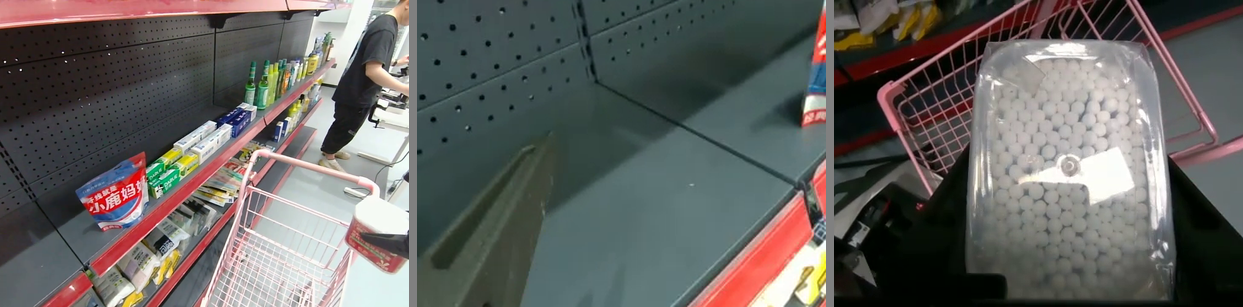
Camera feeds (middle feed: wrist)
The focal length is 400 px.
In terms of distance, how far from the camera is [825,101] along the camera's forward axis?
14.60 inches

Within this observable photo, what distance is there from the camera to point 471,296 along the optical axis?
8.0cm

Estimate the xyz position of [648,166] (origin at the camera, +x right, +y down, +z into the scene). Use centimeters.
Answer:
(2.7, 1.3, 39.5)

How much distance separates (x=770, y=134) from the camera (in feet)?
1.296

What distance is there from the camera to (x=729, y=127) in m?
0.417

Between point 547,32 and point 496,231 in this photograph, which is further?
point 547,32

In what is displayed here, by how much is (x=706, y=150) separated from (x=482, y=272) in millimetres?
333

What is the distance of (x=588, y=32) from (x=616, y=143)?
7.03 inches

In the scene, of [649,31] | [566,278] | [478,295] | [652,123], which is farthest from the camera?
[649,31]

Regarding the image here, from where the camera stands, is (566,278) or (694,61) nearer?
(566,278)

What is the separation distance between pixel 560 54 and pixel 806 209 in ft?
1.125

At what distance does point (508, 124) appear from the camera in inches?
19.66

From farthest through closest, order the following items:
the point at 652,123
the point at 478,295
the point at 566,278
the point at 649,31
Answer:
1. the point at 649,31
2. the point at 652,123
3. the point at 566,278
4. the point at 478,295

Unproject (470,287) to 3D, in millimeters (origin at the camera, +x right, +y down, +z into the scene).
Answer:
(-27, 25, 80)

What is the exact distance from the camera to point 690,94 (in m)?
0.481

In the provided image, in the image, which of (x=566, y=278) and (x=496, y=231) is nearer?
(x=496, y=231)

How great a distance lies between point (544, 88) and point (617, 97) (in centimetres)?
9.1

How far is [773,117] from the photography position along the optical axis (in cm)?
41.6

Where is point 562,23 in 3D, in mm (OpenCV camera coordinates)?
(-68, -156, 511)

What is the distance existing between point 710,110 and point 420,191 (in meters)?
0.302

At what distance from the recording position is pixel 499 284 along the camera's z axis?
3.62 inches

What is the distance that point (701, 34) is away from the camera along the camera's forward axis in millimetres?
611

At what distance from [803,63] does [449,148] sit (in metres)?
0.429
